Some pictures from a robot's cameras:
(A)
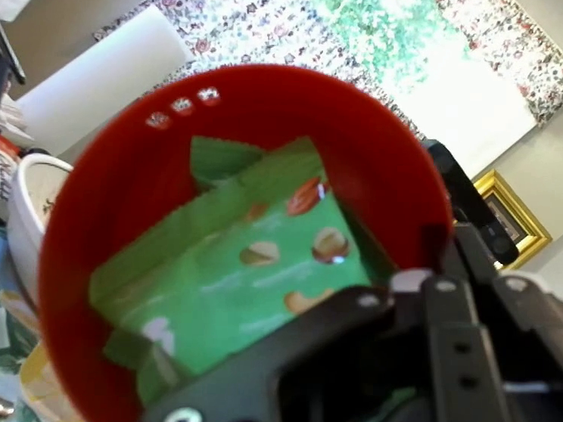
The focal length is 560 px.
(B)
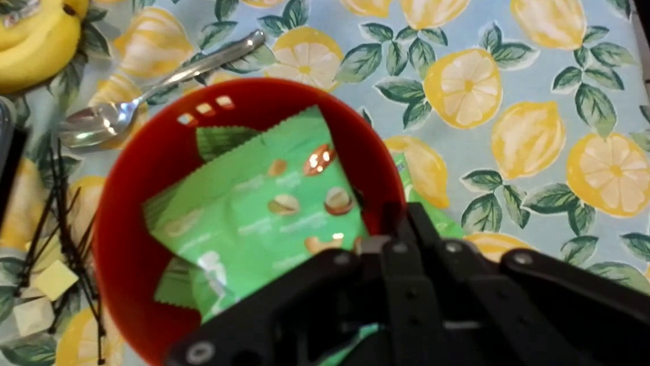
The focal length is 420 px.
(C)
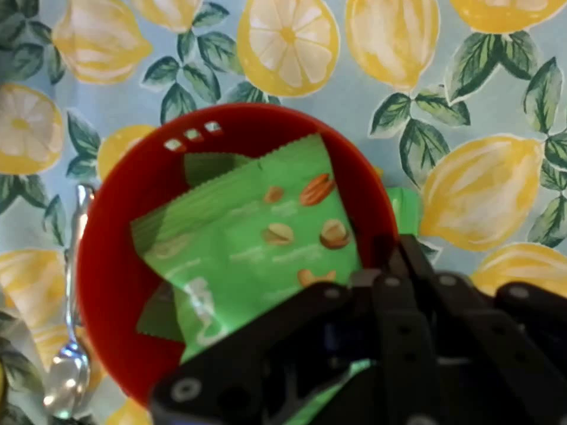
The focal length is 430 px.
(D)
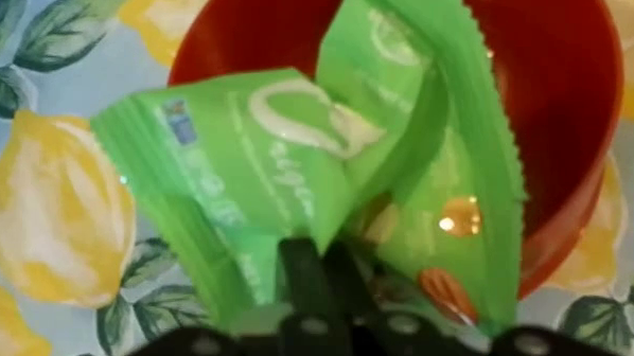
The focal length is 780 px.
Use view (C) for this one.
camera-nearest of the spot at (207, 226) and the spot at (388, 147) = spot at (207, 226)
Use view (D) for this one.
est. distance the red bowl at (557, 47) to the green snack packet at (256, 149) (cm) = 11.6
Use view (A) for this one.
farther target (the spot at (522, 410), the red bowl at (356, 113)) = red bowl at (356, 113)
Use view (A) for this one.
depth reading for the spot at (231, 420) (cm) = 8.9
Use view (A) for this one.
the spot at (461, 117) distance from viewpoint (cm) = 203.7
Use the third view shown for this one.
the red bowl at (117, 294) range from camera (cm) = 16.9
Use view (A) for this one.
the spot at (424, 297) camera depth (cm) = 11.9
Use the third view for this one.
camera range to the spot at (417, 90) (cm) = 28.7
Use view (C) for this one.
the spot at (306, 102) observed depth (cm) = 30.9
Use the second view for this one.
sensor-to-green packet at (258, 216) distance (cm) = 15.4
